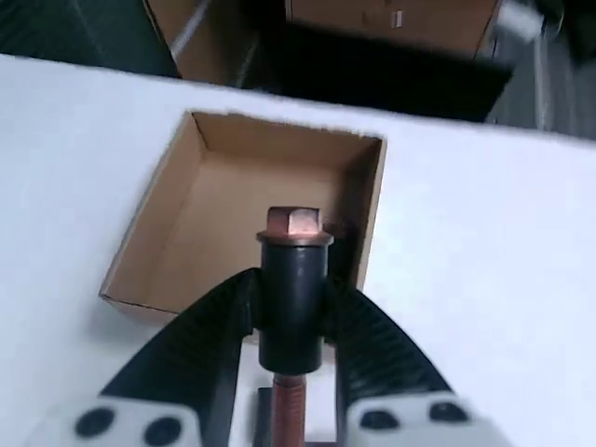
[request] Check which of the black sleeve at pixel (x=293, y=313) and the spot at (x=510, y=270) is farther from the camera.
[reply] The spot at (x=510, y=270) lies farther out.
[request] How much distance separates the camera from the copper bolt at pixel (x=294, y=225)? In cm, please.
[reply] 12.6 centimetres, roughly.
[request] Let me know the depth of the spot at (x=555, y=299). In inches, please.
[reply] The camera is 10.8 inches from the spot at (x=555, y=299).
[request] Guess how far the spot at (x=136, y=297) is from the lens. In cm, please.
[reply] I'd say 28.1 centimetres.
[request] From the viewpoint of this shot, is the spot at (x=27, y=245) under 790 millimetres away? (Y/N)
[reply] Y
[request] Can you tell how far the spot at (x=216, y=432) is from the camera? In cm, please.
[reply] Somewhere near 8.3 centimetres.
